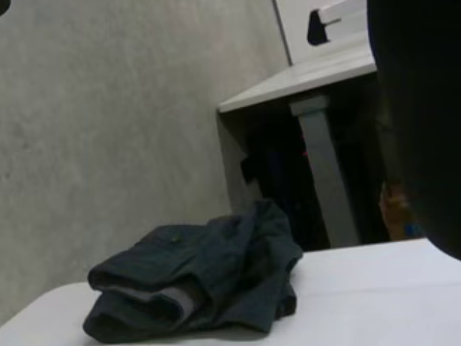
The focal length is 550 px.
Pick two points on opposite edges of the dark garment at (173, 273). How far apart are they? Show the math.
Actual span: about 25.5 cm
Edge pixels: (88, 279), (294, 265)
Span in pixels = sqrt((294 - 88)^2 + (279 - 265)^2) = 206 px
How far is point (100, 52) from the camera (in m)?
1.248
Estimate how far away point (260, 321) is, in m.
0.562
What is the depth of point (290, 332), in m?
0.558
